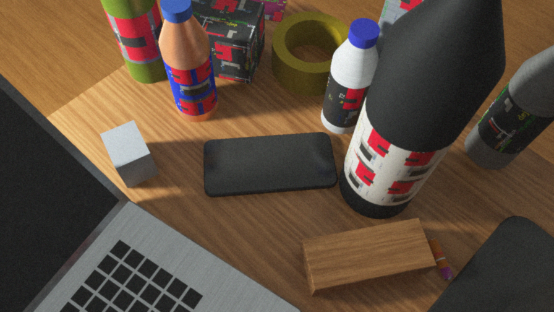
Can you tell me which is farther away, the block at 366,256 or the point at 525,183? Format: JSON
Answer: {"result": "point at 525,183"}
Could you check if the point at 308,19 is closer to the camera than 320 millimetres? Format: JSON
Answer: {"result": false}
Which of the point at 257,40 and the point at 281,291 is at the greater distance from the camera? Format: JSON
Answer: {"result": "point at 257,40"}
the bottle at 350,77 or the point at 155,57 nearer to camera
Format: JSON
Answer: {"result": "bottle at 350,77"}
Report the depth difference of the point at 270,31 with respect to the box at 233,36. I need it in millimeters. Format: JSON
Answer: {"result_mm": 116}
